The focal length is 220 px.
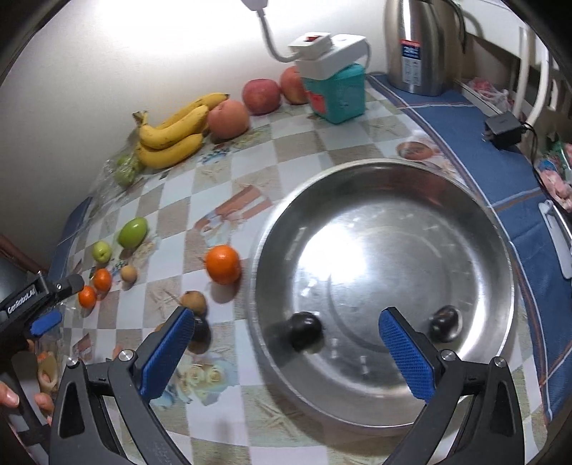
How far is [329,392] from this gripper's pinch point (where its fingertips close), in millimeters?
76

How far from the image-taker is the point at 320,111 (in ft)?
0.95

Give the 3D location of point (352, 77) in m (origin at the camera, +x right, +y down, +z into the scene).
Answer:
(0.092, -0.227, 0.222)

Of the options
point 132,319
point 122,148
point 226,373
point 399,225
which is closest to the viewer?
point 226,373

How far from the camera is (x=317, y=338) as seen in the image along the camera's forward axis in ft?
0.52

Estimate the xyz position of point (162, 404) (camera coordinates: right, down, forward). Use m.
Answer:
(-0.131, 0.170, 0.162)

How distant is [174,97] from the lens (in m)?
0.36

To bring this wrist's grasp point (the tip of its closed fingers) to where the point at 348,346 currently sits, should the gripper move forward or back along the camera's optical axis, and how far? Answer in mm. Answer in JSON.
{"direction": "forward", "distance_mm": 26}

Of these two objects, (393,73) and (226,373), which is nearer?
(226,373)

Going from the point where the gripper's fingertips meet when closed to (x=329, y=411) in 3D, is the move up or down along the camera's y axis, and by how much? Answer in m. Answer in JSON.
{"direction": "down", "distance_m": 0.072}

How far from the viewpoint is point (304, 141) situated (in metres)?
0.28

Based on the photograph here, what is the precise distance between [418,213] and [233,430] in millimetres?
269

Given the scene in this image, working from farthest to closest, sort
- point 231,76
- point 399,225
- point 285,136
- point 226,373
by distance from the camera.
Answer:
point 231,76, point 285,136, point 399,225, point 226,373

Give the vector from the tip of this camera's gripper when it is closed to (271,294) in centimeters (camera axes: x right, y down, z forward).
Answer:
(-1.2, 0.4, 4.6)

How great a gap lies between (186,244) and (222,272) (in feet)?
0.32

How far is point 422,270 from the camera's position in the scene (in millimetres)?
165

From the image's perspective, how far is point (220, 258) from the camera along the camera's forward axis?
18.7cm

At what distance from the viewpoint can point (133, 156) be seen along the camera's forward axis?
1.165 ft

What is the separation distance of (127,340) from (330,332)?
25.2 centimetres

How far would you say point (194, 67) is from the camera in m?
0.32

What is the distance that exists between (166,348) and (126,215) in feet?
1.23

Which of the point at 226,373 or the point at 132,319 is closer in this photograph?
the point at 226,373

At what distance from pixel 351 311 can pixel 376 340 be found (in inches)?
1.26

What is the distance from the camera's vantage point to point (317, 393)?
126 millimetres

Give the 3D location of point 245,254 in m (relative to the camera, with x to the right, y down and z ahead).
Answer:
(-0.040, 0.009, 0.221)

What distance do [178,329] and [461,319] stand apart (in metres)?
0.19

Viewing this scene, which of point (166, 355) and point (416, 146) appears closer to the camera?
point (166, 355)
